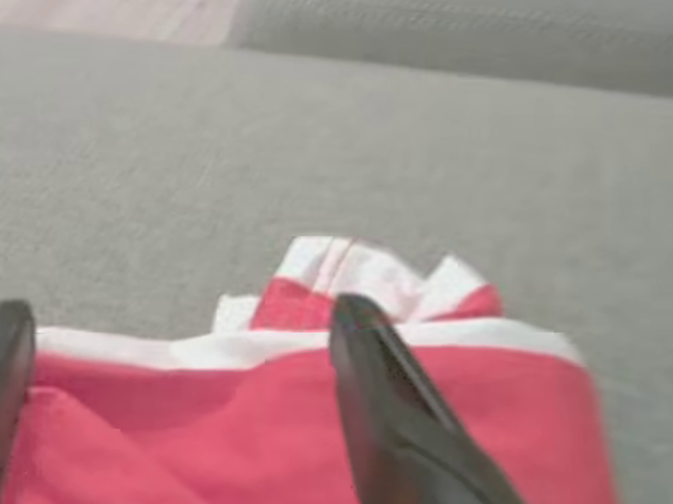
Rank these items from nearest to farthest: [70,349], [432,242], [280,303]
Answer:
[70,349], [280,303], [432,242]

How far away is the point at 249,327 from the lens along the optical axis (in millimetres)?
214

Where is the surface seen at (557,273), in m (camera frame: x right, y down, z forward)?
(0.068, 0.007, 0.253)

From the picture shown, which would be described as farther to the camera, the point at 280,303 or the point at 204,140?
the point at 204,140

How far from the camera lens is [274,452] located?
0.17 m

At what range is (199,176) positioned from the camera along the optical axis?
0.925ft

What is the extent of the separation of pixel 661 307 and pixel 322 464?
130 mm

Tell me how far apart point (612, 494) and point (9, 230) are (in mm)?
203

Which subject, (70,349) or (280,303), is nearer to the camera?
(70,349)

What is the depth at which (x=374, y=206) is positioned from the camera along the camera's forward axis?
0.27 metres

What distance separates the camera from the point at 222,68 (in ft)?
1.17

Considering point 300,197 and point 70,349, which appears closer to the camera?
point 70,349

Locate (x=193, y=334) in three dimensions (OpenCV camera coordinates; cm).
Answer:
(-4.3, 2.5, 22.3)

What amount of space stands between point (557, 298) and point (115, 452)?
14.5cm

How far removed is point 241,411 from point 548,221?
142 mm

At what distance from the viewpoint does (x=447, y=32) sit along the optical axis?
0.49 metres

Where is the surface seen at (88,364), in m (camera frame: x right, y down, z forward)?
(-0.061, 0.028, 0.177)

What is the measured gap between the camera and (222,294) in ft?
0.78

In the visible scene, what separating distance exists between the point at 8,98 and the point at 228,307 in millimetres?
182

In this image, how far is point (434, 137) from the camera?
309 mm

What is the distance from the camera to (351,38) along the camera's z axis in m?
0.50

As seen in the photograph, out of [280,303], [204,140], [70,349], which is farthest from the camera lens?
[204,140]
